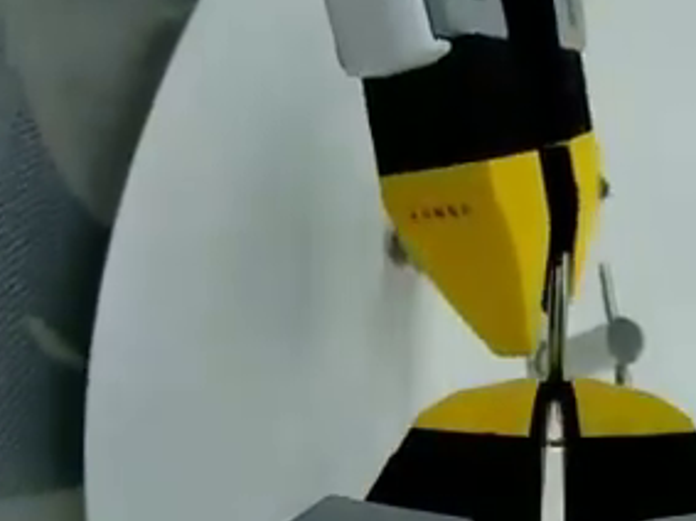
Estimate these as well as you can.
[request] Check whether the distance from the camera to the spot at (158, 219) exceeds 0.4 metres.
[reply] no
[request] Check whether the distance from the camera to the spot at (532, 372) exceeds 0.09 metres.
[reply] yes
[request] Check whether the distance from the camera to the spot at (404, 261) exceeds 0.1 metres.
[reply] yes
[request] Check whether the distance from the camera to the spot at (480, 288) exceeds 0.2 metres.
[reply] no
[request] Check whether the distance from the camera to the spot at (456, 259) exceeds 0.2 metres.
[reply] no
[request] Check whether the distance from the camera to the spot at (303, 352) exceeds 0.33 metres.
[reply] no
